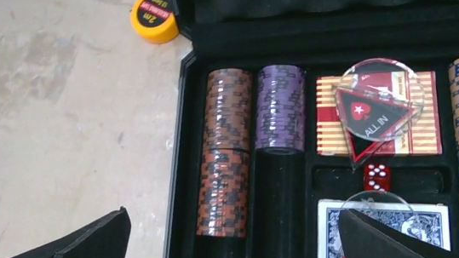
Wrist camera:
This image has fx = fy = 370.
* **the red die lateral position vs fingertips:** right 11 centimeters
* **the red die forward offset from fingertips along the gripper's pointing direction:** 9 centimeters
